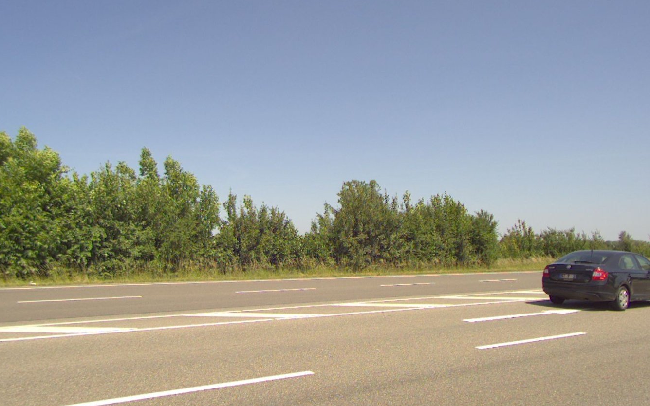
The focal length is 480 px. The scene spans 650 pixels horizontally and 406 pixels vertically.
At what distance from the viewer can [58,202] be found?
60.0ft

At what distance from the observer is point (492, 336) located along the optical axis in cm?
800

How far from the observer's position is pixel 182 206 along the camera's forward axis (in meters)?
22.6

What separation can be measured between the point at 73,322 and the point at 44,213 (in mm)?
11872

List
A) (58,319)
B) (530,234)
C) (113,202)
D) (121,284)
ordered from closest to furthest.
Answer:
(58,319), (121,284), (113,202), (530,234)

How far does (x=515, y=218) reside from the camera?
4303cm

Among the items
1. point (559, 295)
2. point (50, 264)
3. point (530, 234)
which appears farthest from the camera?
point (530, 234)

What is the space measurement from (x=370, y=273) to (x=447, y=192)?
1393 cm

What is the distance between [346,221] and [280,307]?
53.7 ft

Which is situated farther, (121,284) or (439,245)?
(439,245)

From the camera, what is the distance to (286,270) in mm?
22963

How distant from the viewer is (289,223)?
26.2 metres

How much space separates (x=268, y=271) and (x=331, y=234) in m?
6.04

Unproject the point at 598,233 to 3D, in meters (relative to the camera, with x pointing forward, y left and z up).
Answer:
(46.14, -24.42, -2.75)

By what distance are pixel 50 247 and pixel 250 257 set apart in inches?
382

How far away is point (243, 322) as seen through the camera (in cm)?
839

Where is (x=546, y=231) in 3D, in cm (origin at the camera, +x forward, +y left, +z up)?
(4273, -1852, -239)

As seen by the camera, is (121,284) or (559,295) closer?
(559,295)

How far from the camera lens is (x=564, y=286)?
39.6 ft

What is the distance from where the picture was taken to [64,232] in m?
17.6

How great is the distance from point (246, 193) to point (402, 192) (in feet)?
38.4

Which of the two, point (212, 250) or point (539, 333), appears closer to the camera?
point (539, 333)

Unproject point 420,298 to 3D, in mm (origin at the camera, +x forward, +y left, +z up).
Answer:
(13023, -2515, -2456)
